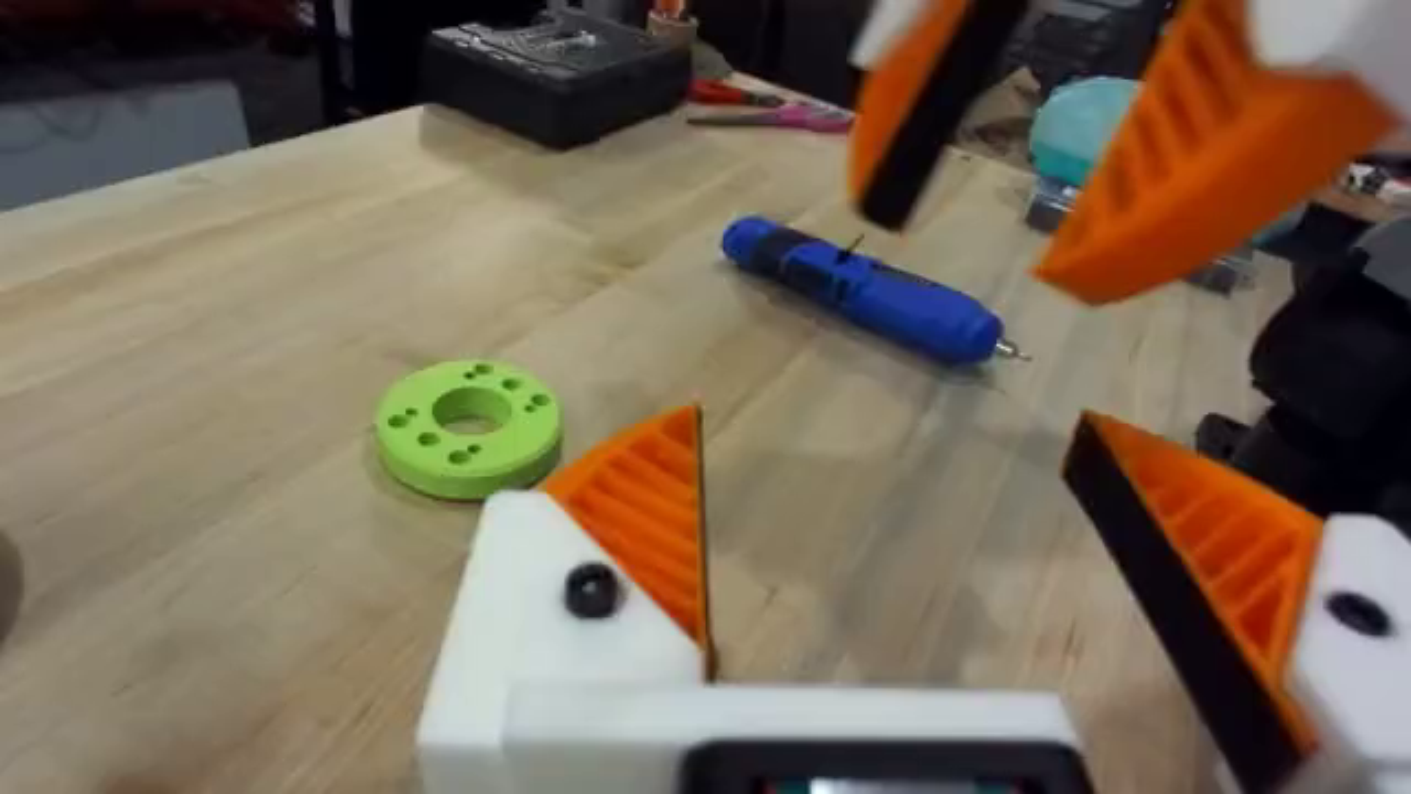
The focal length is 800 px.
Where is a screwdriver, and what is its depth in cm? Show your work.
Position in the image: (867, 287)
Opposite edges: (724, 237), (1017, 355)
Apparent size = sqrt((1017 - 724)**2 + (355 - 237)**2) = 316 px
True size ~ 22.4 cm
Depth = focal length * true size / apparent size = 800 * 22.4 / 316 = 56.7 cm
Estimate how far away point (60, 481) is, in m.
0.35
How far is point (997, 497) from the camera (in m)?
0.44
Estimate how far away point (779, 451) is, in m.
0.44
